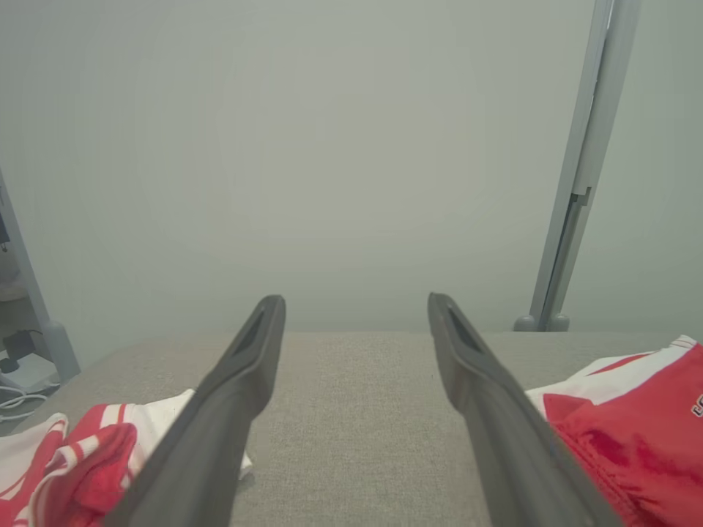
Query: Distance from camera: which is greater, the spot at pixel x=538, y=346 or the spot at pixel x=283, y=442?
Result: the spot at pixel x=538, y=346
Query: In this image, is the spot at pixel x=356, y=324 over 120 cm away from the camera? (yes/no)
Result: no
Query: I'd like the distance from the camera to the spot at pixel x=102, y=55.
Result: 54.5 cm
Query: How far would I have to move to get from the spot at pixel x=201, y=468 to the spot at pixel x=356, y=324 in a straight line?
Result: 67.8 cm
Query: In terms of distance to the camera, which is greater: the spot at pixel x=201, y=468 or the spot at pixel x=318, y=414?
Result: the spot at pixel x=318, y=414
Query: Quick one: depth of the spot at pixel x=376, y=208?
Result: 64.7 cm
